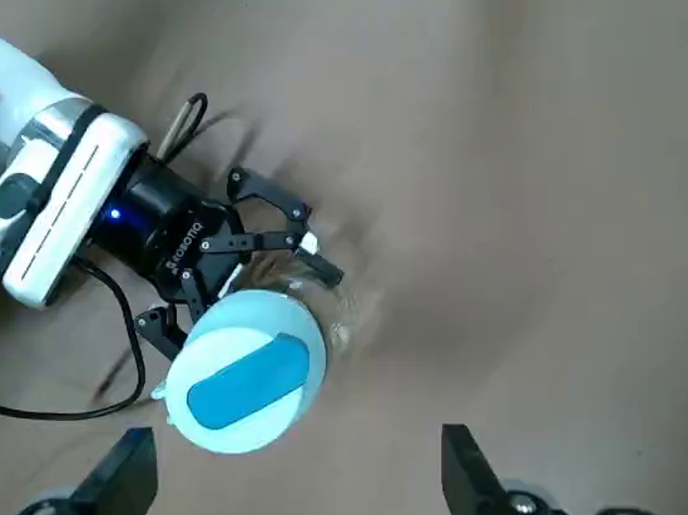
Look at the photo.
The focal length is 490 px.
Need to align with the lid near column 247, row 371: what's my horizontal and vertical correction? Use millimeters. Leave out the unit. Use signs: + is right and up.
(-25, 4)
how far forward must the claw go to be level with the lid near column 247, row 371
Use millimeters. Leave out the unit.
43
